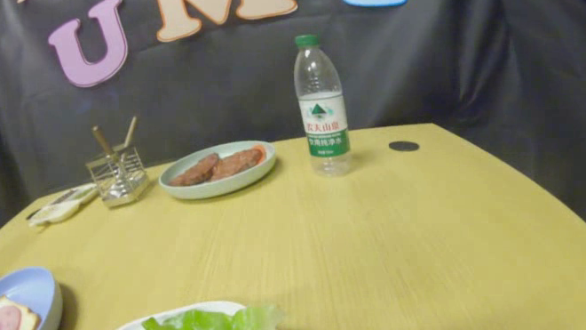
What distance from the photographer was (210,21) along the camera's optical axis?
65.1 cm

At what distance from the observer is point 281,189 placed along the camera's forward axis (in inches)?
16.33

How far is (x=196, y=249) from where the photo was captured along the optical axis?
0.299 m

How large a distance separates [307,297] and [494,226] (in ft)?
0.730

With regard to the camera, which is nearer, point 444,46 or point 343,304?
point 343,304

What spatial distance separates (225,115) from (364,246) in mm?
589

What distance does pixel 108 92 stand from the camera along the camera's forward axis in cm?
70.6

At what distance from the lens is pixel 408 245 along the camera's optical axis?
0.837 feet

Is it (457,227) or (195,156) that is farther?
(195,156)

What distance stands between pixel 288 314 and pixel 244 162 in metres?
0.340

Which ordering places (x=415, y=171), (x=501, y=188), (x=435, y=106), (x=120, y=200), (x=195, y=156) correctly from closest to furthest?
(x=501, y=188) < (x=415, y=171) < (x=120, y=200) < (x=195, y=156) < (x=435, y=106)

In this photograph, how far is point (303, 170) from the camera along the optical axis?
0.473 meters

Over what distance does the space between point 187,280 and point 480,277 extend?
27.5cm

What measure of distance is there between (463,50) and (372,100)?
30.8 centimetres

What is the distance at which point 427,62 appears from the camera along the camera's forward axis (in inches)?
24.76

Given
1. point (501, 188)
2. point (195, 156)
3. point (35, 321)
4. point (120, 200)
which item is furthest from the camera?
point (195, 156)

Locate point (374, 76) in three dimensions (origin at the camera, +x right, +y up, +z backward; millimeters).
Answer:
(200, 258, -679)

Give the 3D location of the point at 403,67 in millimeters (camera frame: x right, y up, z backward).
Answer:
(268, 286, -645)

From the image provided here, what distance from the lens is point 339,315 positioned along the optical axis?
0.616ft

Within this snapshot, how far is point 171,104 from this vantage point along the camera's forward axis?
2.393 ft

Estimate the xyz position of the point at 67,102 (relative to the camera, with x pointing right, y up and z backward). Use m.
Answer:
(-0.683, 0.277, -0.702)

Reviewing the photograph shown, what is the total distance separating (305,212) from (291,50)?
526mm

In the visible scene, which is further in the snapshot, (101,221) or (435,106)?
(435,106)
